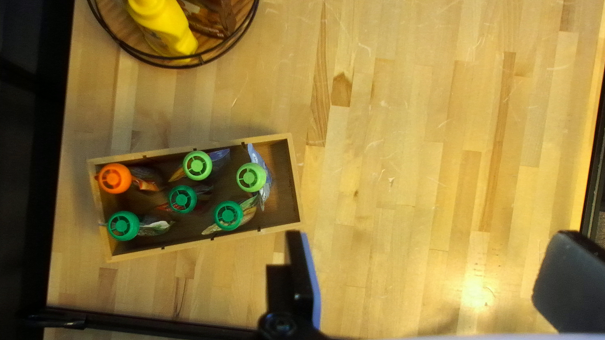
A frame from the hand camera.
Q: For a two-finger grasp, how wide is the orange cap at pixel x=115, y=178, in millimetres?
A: 35 mm.
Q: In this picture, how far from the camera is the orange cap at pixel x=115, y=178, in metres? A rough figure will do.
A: 0.45 m.
